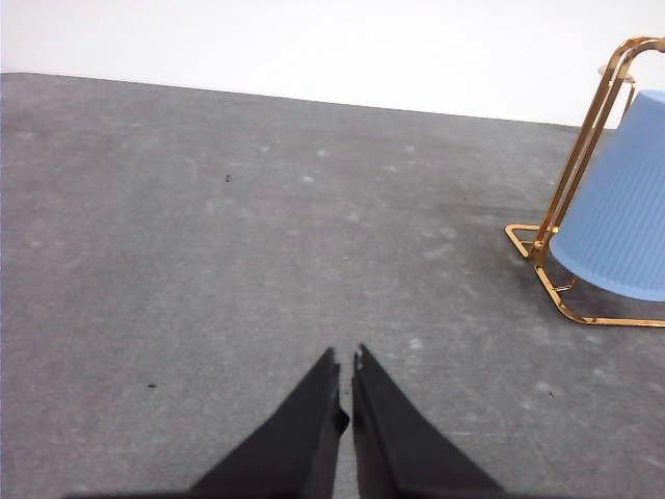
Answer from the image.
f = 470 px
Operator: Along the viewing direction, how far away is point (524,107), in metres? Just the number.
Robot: 0.713
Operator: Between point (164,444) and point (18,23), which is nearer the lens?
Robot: point (164,444)
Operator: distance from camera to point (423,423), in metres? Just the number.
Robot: 0.087
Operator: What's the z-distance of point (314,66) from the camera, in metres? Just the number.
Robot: 0.668
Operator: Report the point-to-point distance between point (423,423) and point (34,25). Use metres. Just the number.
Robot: 0.760
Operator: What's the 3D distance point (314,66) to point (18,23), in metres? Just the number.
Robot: 0.394
